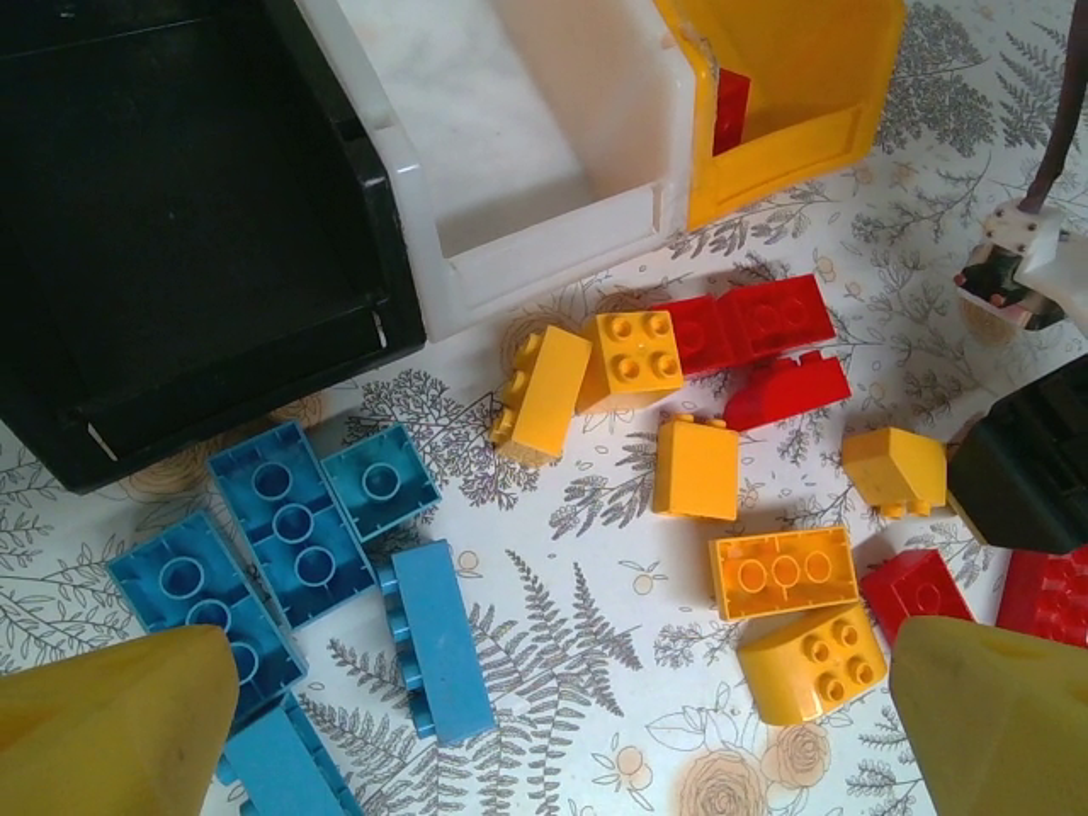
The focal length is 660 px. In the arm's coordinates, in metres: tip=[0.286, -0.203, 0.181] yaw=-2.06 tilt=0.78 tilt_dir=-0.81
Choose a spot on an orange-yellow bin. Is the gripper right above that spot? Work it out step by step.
Orange-yellow bin: pixel (799, 102)
Spot straight below the gripper: (438, 621)
Gap right in the image ≈ 0.171 m
Gap up in the image ≈ 0.244 m
Image right, in the arm's axes = (cos(yaw), sin(yaw)) = (cos(-2.06), sin(-2.06)) = (-0.470, -0.883)
Image up, in the arm's axes = (-sin(yaw), cos(yaw)) = (0.883, -0.470)
Move = gap right × image right + gap up × image up = 0.171 × (-0.470, -0.883) + 0.244 × (0.883, -0.470) = (0.135, -0.266) m
New position = tip + move = (0.286, -0.203) + (0.135, -0.266) = (0.421, -0.469) m
Length of the move = √(0.135² + (-0.266)²) = 0.298 m
Lined up (within 0.02 m)? 0.298 ≥ 0.02, so no
